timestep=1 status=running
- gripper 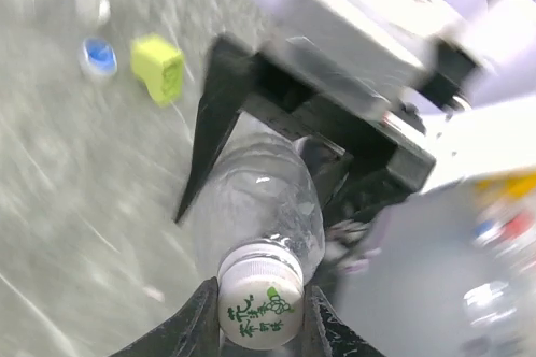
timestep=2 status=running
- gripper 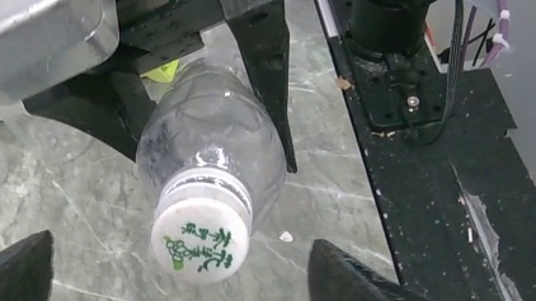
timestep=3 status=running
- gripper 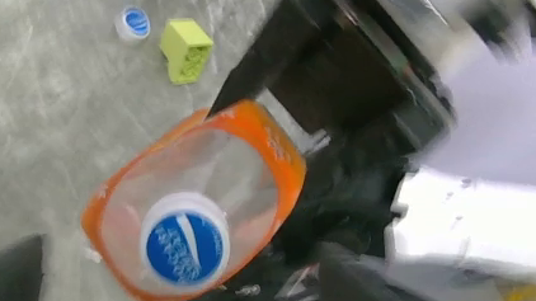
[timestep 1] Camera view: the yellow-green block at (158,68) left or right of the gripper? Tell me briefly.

Looks like left.

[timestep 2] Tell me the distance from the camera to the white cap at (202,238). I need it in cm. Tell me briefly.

Roughly 14.4 cm.

